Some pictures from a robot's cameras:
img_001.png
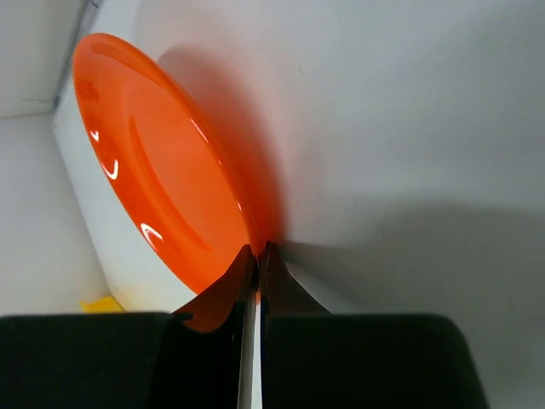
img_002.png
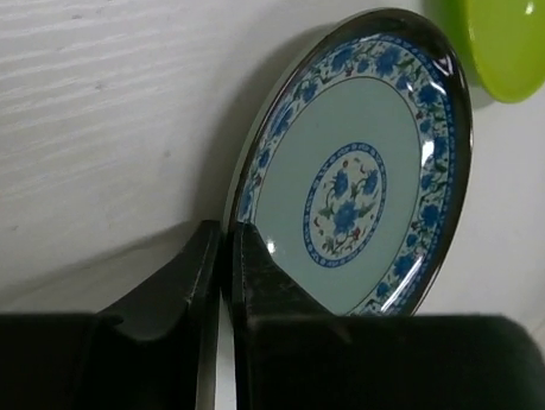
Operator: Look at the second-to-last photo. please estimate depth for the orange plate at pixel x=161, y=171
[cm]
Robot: 20.6 cm
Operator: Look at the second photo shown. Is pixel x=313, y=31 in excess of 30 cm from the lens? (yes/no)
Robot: No
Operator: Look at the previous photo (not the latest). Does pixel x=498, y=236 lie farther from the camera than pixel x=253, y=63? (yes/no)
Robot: No
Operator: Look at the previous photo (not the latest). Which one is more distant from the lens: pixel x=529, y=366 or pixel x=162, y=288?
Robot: Pixel x=162, y=288
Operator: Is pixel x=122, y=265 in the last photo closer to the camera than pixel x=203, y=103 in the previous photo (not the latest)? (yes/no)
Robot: Yes
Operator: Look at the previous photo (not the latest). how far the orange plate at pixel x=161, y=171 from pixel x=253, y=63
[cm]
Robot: 10.8 cm
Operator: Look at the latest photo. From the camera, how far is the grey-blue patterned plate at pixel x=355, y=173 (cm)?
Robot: 18.8 cm
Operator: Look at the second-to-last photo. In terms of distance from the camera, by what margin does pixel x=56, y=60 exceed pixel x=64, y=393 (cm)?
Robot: 39.2 cm
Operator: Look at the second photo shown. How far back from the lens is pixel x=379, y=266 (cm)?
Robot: 22.0 cm
